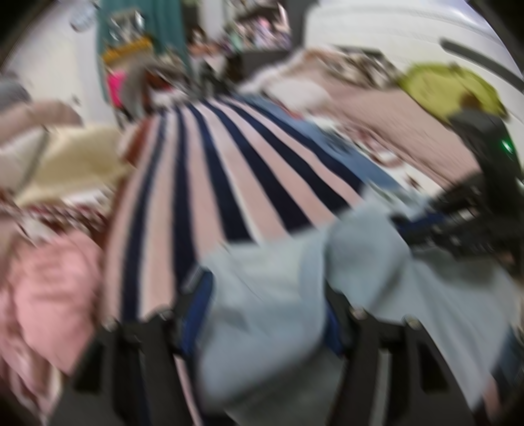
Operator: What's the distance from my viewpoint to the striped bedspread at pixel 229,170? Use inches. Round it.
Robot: Roughly 13 inches.
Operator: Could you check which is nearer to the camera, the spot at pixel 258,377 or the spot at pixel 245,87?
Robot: The spot at pixel 258,377 is closest.
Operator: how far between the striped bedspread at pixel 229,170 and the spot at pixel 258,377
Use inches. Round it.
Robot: Around 12 inches, point to point.
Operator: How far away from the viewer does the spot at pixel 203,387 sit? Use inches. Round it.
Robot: 4 inches, roughly.
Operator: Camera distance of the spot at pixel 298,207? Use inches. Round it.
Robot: 10 inches or so.
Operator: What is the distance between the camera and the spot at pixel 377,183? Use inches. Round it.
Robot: I'd say 11 inches.
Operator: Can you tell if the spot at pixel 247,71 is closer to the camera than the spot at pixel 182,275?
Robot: no
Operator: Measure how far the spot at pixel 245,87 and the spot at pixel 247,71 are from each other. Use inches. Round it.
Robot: It's about 12 inches.
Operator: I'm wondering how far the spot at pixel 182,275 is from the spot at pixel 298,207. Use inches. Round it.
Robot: Looks like 6 inches.
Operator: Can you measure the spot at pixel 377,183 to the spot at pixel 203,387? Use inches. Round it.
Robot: It's about 14 inches.
